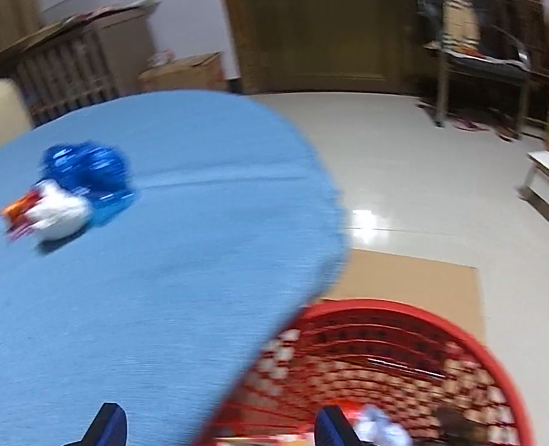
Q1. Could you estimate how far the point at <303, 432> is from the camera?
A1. 0.299 m

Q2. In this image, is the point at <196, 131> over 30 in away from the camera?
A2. no

